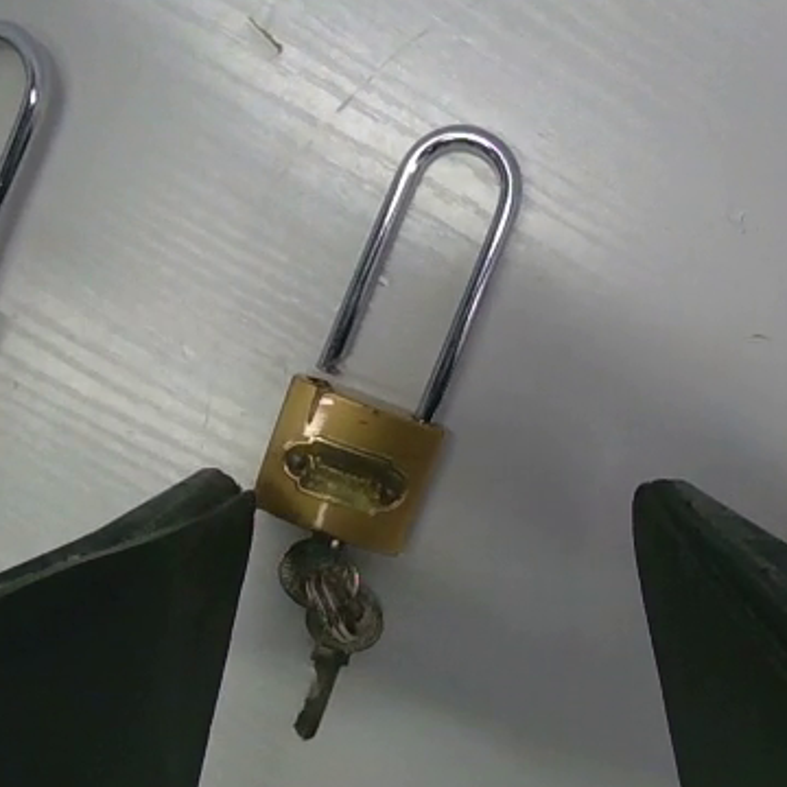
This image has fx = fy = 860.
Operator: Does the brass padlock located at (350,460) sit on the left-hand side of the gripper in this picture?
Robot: Yes.
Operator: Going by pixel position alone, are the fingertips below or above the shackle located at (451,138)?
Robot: Below.
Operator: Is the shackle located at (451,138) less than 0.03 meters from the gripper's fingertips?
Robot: No.
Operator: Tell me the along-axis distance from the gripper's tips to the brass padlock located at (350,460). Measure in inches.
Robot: 0.4
